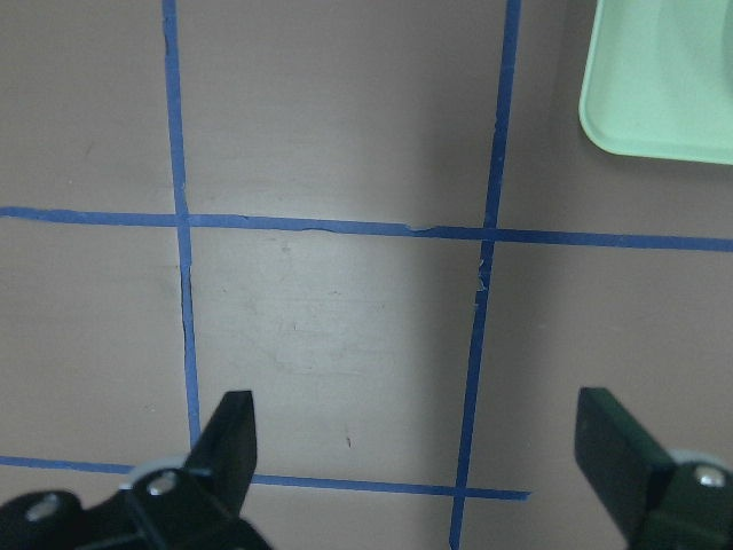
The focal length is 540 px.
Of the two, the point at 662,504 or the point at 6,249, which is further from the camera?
the point at 6,249

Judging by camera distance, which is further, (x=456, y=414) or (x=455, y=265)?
(x=456, y=414)

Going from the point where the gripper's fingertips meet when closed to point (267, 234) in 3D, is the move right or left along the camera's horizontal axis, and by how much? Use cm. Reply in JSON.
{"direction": "left", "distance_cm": 9.7}

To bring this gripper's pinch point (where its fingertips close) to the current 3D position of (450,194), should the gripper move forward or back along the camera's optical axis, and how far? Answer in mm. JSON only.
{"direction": "forward", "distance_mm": 248}

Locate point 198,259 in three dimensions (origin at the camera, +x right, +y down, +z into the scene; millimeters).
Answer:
(-142, -11, 430)

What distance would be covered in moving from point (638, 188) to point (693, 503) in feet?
1.164

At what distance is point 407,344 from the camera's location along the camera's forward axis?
1.452 ft

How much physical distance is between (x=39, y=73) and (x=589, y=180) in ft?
1.364

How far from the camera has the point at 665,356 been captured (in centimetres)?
43.8

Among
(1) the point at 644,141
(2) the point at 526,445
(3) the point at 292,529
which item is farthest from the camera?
(3) the point at 292,529

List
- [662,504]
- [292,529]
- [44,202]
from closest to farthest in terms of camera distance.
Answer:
[662,504] → [44,202] → [292,529]

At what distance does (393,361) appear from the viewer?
1.468 feet

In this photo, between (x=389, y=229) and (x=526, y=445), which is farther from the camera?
(x=526, y=445)

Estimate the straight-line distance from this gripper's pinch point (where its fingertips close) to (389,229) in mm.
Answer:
267

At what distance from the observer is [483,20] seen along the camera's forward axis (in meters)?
0.372

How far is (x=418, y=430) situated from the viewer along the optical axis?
466 millimetres

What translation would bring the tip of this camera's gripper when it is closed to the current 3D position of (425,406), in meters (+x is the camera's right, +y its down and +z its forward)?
(0.031, 0.075, 0.299)

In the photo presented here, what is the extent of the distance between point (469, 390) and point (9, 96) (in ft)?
1.397

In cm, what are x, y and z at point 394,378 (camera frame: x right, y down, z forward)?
(1.6, 8.9, 45.2)

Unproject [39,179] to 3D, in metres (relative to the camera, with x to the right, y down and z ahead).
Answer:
(-0.263, -0.073, 0.417)

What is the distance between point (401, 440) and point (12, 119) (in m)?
0.403

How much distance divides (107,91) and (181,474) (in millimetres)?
377

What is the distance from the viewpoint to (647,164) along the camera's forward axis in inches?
15.54

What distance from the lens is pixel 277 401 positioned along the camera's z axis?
1.519 ft

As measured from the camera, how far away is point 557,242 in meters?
0.414

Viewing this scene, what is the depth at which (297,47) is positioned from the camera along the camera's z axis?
38.2 centimetres

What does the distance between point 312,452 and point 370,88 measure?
31.0 cm
